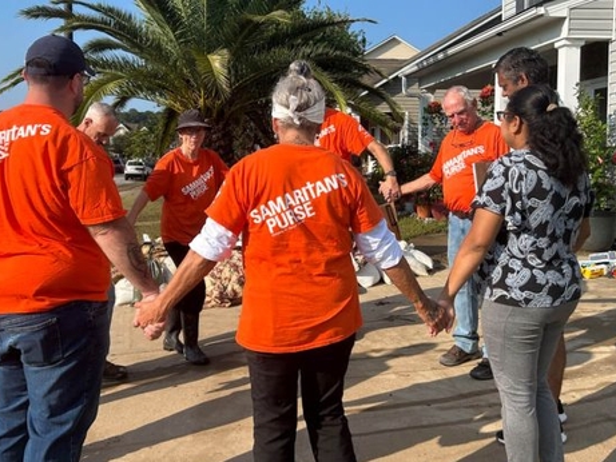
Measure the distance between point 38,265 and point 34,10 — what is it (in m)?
10.5

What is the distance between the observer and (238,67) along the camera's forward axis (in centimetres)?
1132

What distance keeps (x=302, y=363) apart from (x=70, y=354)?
0.83 metres

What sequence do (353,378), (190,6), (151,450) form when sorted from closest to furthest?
(151,450), (353,378), (190,6)

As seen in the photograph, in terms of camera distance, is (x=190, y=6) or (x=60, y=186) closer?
(x=60, y=186)

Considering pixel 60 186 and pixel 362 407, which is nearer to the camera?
pixel 60 186

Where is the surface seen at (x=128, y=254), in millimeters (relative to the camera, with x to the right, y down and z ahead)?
(-623, 81, 2381)

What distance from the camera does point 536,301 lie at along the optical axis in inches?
105

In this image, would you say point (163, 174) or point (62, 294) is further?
point (163, 174)

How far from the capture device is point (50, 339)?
2.29 meters

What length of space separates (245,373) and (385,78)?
34.3 feet

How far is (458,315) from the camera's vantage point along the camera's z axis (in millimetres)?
4784

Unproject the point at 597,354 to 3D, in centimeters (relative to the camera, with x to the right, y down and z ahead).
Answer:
(210, 89, 501)

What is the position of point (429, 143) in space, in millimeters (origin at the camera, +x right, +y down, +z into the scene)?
(2836, -2042, 16081)

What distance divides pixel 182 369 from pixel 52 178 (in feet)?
9.56

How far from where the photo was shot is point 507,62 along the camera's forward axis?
11.6 feet

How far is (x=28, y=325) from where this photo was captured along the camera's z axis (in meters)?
2.28

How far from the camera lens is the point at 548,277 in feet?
8.81

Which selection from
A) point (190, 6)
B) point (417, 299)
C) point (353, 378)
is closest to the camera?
point (417, 299)

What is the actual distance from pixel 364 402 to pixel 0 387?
2.29 m

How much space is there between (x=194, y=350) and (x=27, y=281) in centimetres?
283

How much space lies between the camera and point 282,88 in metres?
2.59

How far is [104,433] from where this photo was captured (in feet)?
12.5
